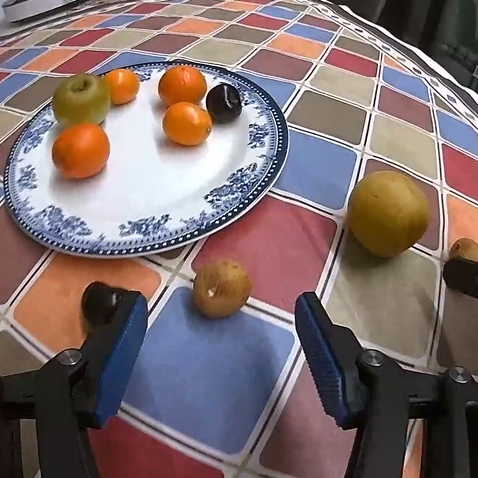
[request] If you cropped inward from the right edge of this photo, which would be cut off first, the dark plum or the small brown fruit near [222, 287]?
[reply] the small brown fruit
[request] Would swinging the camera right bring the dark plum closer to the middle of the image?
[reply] no
